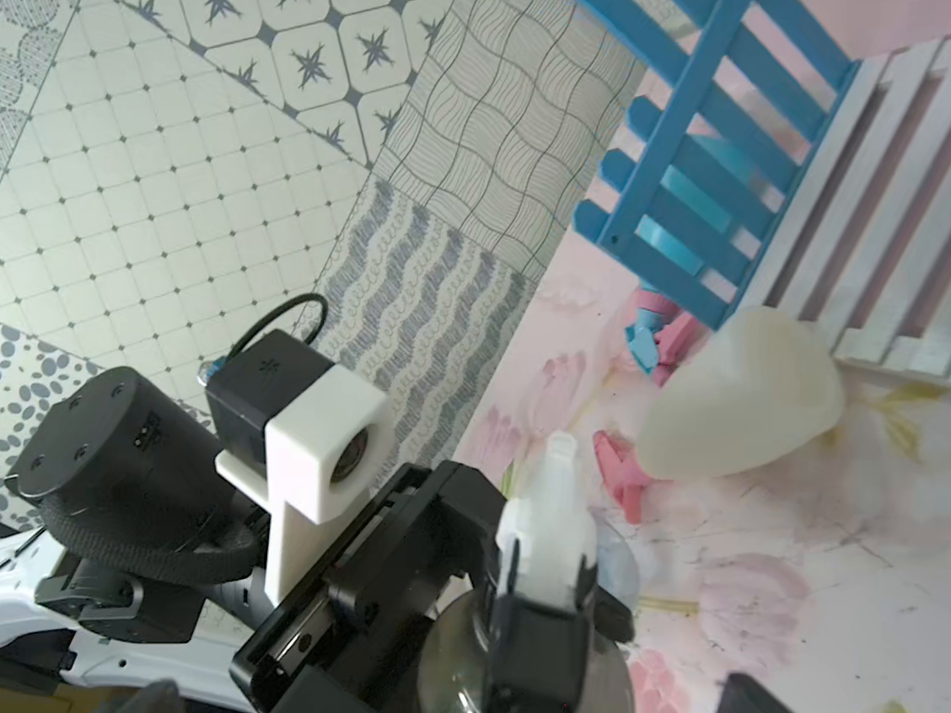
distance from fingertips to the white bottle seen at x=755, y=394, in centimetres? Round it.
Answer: about 28 cm
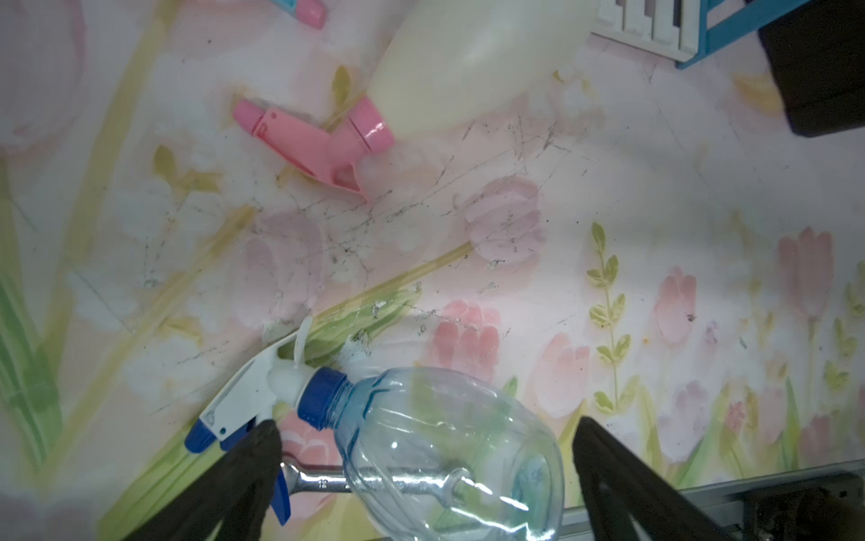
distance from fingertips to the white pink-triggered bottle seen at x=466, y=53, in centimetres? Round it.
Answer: about 17 cm
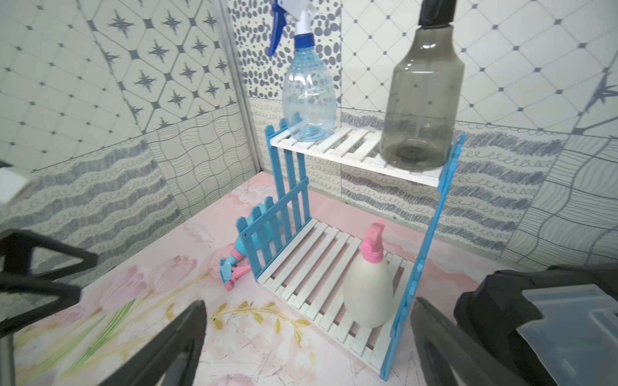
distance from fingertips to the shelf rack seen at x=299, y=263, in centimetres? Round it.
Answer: about 42 cm
